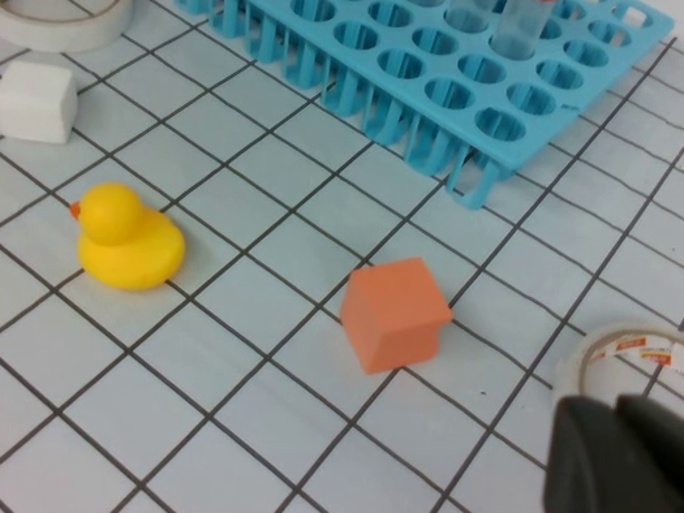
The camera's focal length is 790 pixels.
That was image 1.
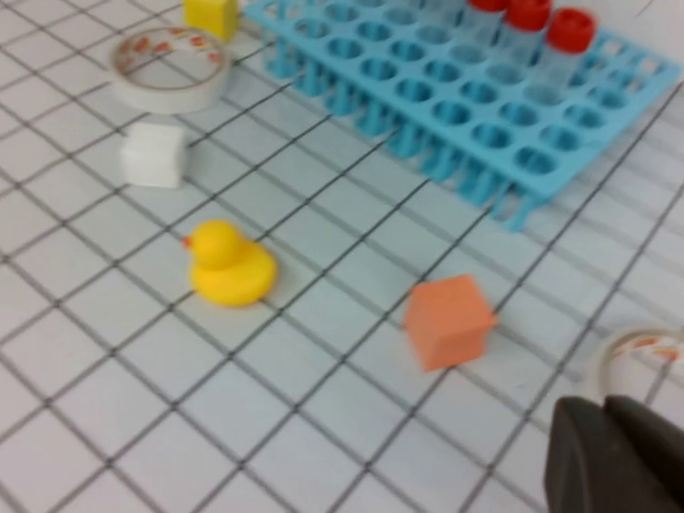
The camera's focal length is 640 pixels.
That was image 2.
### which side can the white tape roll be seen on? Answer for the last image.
left

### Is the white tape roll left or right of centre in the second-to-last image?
right

